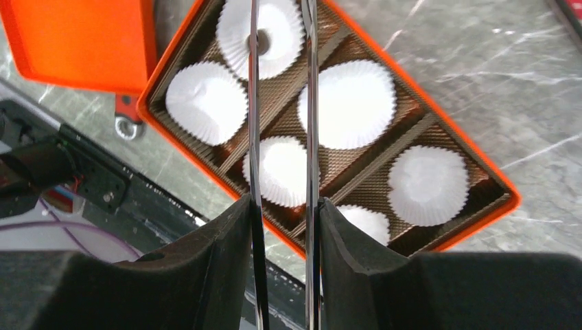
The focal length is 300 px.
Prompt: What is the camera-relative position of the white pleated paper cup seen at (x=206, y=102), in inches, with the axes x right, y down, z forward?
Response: (-4.0, -2.7, 13.2)

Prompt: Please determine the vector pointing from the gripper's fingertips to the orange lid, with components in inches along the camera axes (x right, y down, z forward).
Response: (-9.3, -6.1, 7.2)

